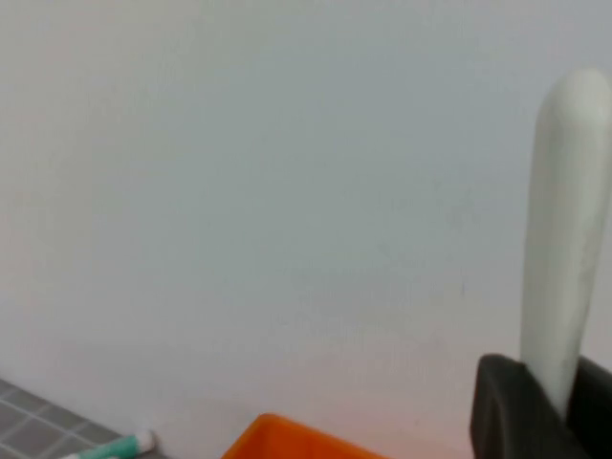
The camera sees the spot at [237, 385] at a depth of 43.9 centimeters.
The distance between the lens and the spot at [496, 343] is 33.7 centimeters.
The front-to-back separation from the spot at [441, 35] back to the spot at [321, 180] is 5.6 centimeters.
